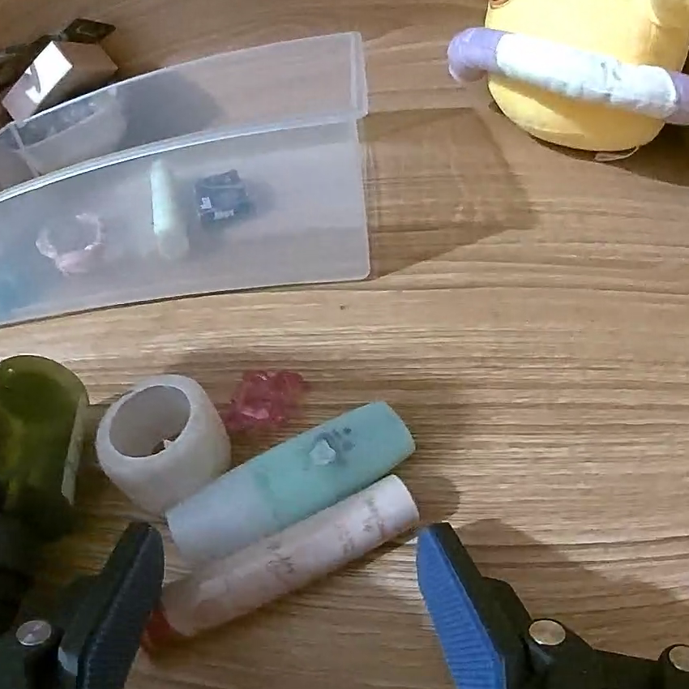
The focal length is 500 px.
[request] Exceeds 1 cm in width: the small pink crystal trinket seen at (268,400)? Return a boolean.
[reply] true
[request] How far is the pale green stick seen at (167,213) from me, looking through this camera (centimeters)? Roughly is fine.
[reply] 18 cm
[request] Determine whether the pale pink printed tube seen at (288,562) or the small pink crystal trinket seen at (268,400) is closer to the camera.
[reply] the pale pink printed tube
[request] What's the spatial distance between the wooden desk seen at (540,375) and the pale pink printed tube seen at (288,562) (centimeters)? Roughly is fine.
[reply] 10 cm
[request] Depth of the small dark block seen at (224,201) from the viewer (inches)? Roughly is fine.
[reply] 7 in
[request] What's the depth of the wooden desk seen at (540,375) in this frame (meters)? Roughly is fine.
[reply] 0.15 m
